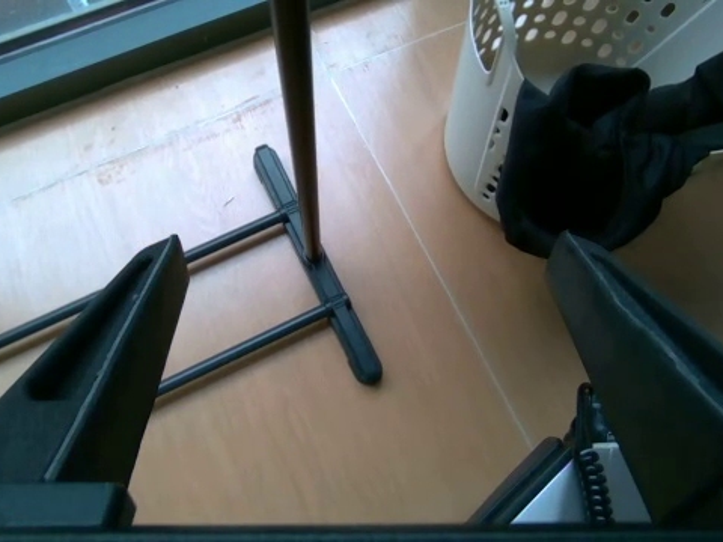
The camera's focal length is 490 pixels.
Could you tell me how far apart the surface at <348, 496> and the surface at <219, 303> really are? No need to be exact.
30 centimeters
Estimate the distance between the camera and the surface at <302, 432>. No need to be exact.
62 centimeters
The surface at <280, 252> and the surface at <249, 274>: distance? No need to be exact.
5 centimeters
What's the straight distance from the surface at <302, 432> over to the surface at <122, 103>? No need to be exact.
56 centimeters
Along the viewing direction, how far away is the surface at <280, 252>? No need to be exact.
68 centimeters
